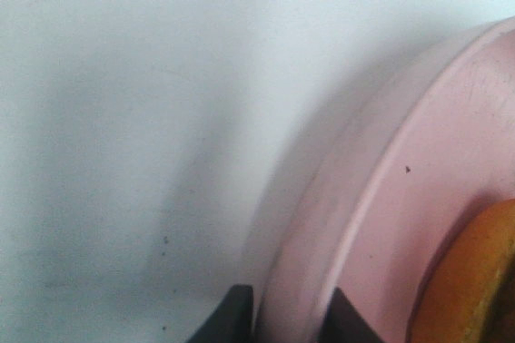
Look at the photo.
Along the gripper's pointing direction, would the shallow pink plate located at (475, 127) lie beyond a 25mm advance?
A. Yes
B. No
A

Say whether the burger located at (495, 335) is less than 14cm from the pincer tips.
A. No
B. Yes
B

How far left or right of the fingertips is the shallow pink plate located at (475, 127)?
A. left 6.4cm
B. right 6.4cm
B

